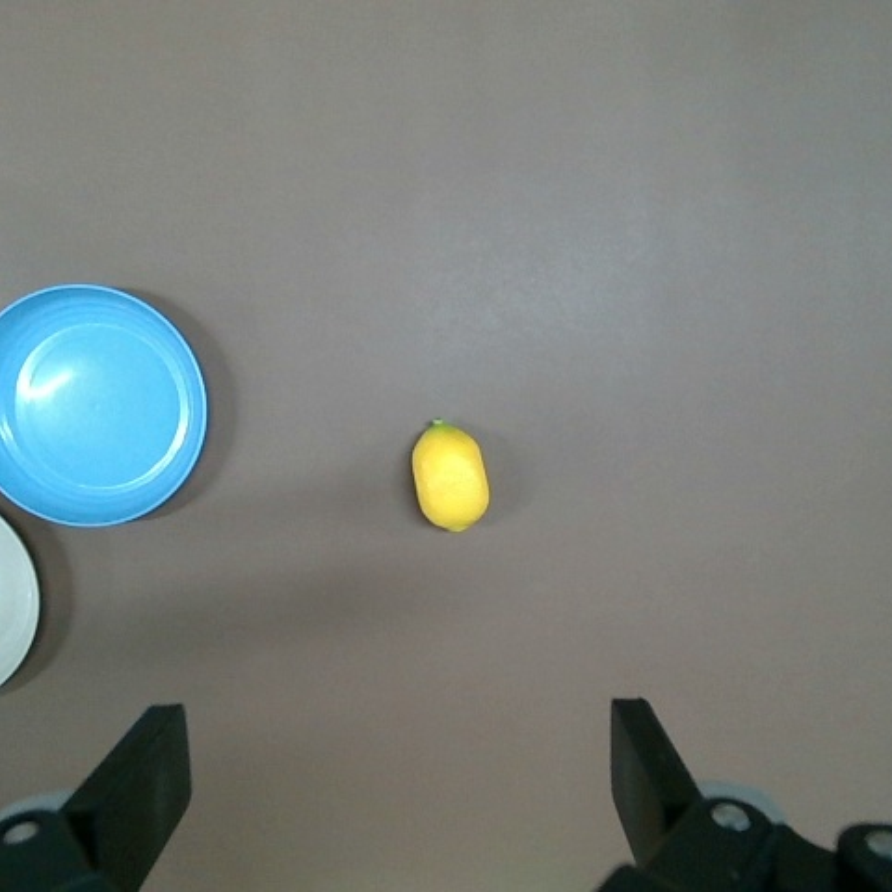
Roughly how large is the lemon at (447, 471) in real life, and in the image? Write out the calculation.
True span ~ 9.0 cm
Opposite edges: (436, 421), (461, 529)
Span in pixels = sqrt((461 - 436)**2 + (529 - 421)**2) = 111 px
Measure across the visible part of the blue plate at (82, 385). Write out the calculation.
True span ~ 19.6 cm
Opposite edges: (83, 285), (83, 524)
Span in pixels = 524 - 285 = 239 px
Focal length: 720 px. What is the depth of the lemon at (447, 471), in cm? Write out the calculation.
Depth = focal length * true span / span in pixels = 720 * 9.0 / 111 = 58.4 cm
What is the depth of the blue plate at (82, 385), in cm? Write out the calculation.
Depth = focal length * true span / span in pixels = 720 * 19.6 / 239 = 59.0 cm
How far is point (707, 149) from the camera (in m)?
0.601
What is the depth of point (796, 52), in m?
0.595
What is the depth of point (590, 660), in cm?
64.4
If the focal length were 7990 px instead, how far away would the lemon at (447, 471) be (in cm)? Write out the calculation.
Depth = focal length * true span / span in pixels = 7990 * 9.0 / 111 = 647.8 cm
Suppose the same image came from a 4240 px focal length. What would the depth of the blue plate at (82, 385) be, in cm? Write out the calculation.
Depth = focal length * true span / span in pixels = 4240 * 19.6 / 239 = 347.7 cm
